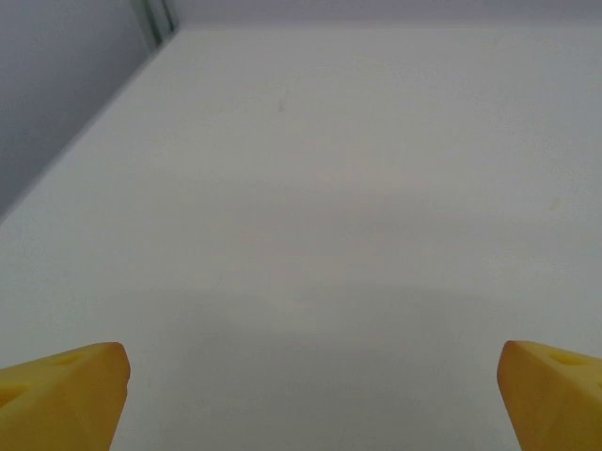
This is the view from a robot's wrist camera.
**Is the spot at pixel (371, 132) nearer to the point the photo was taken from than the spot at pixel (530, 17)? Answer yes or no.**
yes

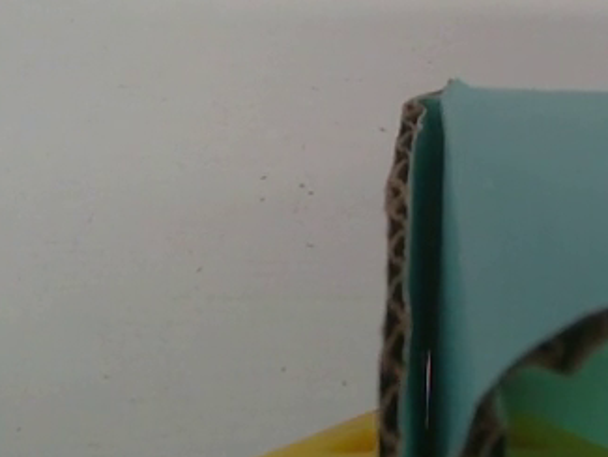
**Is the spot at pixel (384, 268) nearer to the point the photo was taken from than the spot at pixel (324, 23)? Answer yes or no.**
yes

